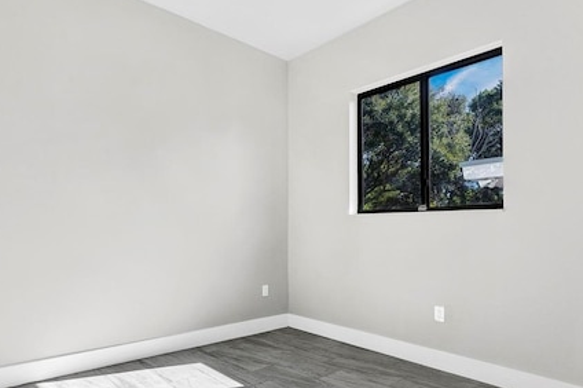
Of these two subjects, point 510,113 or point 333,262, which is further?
point 333,262

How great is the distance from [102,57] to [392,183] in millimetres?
2514

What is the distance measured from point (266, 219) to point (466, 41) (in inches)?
86.8

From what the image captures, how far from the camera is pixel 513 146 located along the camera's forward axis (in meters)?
2.72

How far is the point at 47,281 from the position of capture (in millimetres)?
2485

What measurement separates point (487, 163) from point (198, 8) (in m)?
2.55

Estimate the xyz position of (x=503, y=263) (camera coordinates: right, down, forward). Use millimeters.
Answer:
(1369, 465, 2684)

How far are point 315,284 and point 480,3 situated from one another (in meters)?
2.57

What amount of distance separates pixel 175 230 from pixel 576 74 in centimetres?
288

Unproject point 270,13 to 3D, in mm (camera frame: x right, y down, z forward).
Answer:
(-200, -1508, 3491)

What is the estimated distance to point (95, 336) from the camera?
266 cm

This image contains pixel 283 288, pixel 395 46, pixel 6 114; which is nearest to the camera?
pixel 6 114

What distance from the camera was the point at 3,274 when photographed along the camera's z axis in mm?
2314

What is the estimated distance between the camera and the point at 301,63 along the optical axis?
13.9 ft

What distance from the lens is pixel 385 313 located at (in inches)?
129

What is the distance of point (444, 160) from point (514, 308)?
3.80 feet

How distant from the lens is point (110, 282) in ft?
9.15

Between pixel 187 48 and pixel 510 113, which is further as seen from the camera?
pixel 187 48

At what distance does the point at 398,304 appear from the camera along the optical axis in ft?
10.5

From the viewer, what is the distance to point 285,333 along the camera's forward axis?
12.4ft

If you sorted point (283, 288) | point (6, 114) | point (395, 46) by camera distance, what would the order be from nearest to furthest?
1. point (6, 114)
2. point (395, 46)
3. point (283, 288)

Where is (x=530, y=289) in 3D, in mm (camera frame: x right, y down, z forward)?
(1469, 606, 2561)

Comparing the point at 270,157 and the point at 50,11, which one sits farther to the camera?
the point at 270,157
